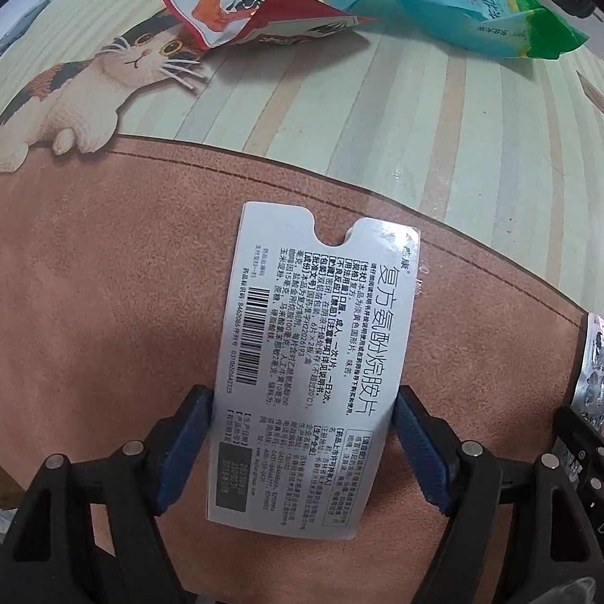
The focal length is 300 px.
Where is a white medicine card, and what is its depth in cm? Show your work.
Location: (313, 367)
Opposite edges: (217, 357), (398, 390)
Apparent span = sqrt((398 - 217)^2 + (390 - 357)^2) = 184 px
Actual span: about 7.3 cm
Distance = focal length * actual span / apparent span = 300 * 7.3 / 184 = 11.9 cm
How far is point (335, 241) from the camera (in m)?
0.12
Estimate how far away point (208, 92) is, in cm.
12.3
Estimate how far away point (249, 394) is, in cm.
11.3
